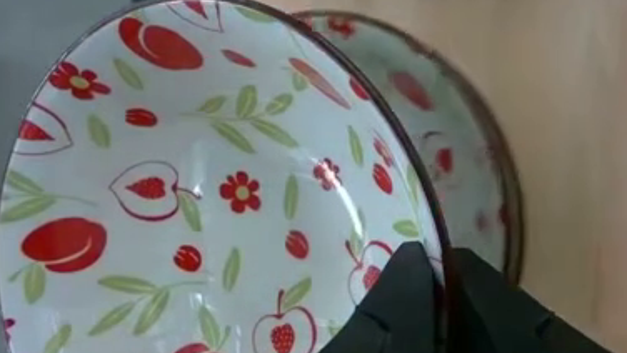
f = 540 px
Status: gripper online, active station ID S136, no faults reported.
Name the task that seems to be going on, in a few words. Picking up or moving a patterned dish
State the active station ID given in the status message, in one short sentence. The active station ID is S136.
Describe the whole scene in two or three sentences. A black gripper holds the rim of a white dish decorated with red fruit, red flowers and green leaves. Behind it is a second, blurrier dish with a similar pattern and a dark rim. The surface beneath looks like light wood, with a grey area at the upper left.
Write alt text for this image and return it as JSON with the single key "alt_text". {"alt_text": "A black gripper grasping the rim of a white dish with red fruit and green leaf designs, with a similar dish behind it."}
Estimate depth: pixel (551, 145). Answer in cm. 31.7 centimeters
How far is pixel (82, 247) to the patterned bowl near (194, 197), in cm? 3.3 centimeters
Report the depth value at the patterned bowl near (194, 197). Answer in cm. 16.3 centimeters
